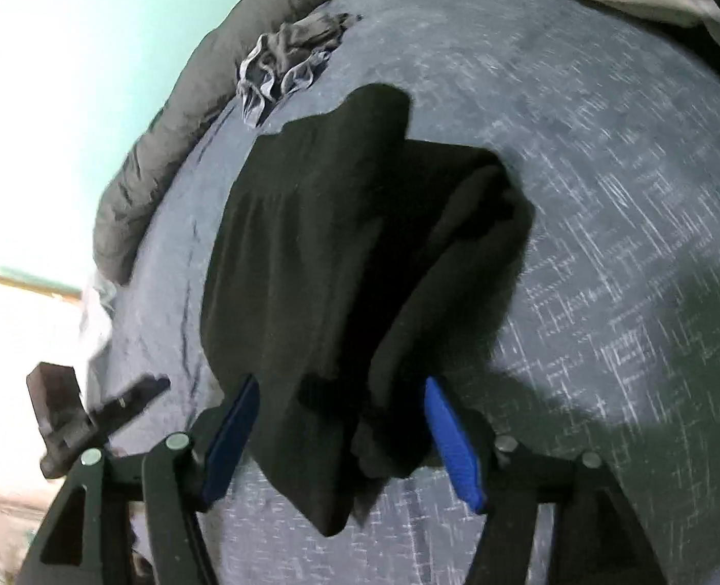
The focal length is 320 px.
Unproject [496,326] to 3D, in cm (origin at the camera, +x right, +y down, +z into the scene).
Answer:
(6.7, 1.6, 14.4)

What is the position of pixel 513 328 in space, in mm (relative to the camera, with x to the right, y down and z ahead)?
(74, 17, 138)

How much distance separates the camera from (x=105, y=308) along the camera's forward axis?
1.128 metres

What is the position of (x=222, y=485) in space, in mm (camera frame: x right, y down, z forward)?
(-39, 56, 72)

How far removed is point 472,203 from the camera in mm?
139

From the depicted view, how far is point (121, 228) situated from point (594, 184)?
1261 millimetres

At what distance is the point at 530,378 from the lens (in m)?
0.125

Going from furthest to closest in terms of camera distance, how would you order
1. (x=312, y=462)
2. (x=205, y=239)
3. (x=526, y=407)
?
(x=205, y=239) → (x=312, y=462) → (x=526, y=407)

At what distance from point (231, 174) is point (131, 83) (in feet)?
2.654

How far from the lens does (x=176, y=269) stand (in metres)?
0.562

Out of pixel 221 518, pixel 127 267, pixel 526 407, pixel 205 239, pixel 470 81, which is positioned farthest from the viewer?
pixel 127 267

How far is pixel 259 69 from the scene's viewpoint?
1.328 ft

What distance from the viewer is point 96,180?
0.962 m

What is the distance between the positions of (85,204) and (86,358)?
736mm

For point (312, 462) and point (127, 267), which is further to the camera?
point (127, 267)

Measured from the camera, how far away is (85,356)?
1.010m

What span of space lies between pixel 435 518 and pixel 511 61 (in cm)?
30.0

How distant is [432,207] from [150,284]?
0.812 meters

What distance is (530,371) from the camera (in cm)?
12.6

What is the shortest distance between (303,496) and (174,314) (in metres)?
0.475

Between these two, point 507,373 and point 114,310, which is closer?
point 507,373

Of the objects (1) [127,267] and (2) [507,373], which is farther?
(1) [127,267]

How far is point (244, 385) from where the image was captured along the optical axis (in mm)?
105
